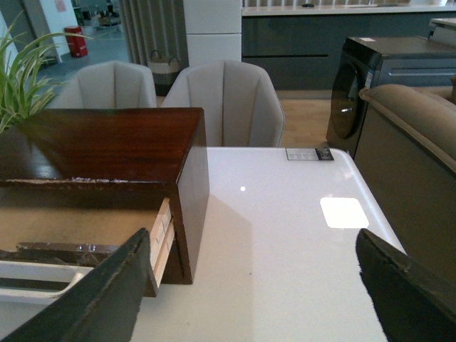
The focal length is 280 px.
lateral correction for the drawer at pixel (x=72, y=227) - 23 centimeters to the left
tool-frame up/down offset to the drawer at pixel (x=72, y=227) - 20 centimeters down
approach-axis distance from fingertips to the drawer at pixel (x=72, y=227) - 24 centimeters
